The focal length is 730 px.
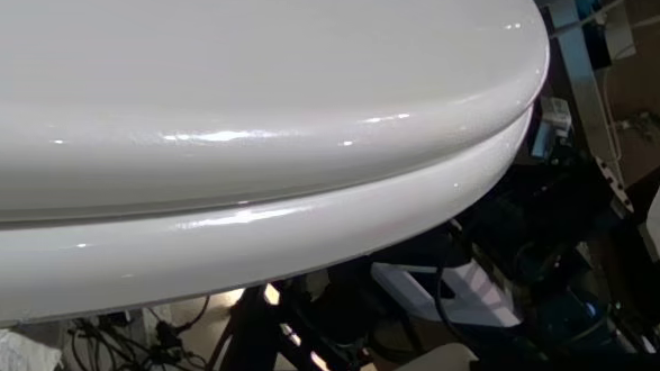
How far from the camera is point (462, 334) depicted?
2.093 ft

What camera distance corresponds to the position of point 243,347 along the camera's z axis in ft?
1.919

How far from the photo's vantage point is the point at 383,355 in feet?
2.174

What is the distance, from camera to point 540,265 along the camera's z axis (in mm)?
581

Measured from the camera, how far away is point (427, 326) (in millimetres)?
644

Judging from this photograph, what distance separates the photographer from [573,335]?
0.589 meters

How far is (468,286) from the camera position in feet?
2.035
